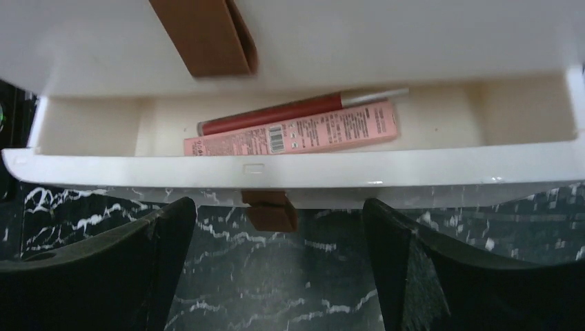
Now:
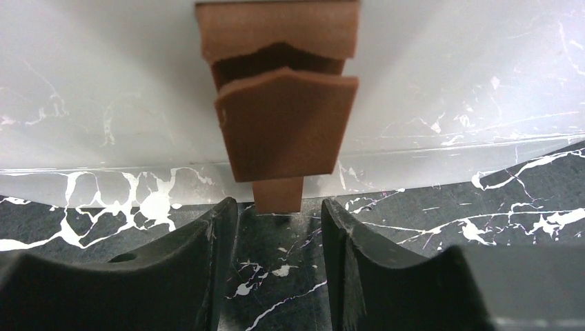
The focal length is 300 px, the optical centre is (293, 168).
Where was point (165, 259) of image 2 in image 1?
on the gripper
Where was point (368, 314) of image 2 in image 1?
on the gripper
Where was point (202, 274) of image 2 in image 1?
on the gripper
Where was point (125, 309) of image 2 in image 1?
on the gripper
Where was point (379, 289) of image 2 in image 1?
on the gripper
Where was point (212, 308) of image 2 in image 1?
on the gripper
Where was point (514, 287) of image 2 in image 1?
on the gripper
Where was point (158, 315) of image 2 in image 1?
on the gripper
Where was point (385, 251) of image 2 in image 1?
on the gripper
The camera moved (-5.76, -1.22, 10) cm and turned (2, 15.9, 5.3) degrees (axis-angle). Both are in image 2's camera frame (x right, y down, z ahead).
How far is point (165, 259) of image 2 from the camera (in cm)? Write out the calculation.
Same point in image 1: it moves with the camera, so can't triangulate
Depth: about 7.0 cm
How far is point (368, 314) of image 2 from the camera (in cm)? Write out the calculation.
Same point in image 1: it moves with the camera, so can't triangulate
Depth: about 6.0 cm
